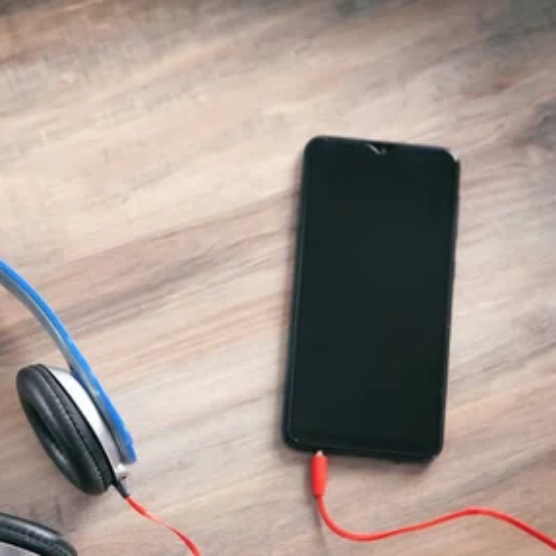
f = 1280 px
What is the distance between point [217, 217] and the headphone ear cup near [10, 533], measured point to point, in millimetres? Around 208 millimetres.
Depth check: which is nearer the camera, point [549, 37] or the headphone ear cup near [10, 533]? The headphone ear cup near [10, 533] is nearer.
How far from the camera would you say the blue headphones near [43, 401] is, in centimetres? Looks like 58.9 centimetres.
